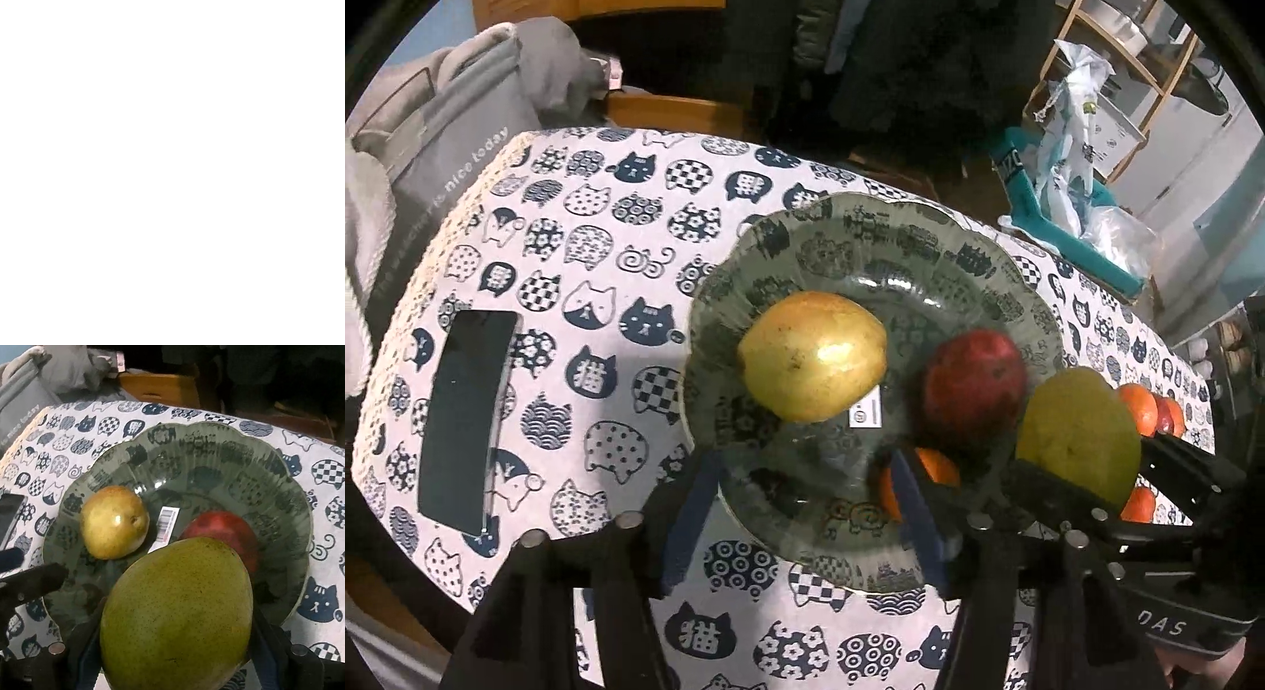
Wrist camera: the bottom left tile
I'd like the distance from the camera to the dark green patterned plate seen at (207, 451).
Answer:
It's about 260 millimetres away.
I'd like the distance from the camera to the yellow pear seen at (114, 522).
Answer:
It's about 190 millimetres away.
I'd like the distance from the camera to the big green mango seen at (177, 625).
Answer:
It's about 67 millimetres away.
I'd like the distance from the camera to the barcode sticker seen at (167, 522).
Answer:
It's about 242 millimetres away.
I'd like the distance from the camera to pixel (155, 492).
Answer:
It's about 265 millimetres away.
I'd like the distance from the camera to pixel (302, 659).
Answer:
It's about 59 millimetres away.
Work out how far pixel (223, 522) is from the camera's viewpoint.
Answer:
Approximately 155 millimetres.
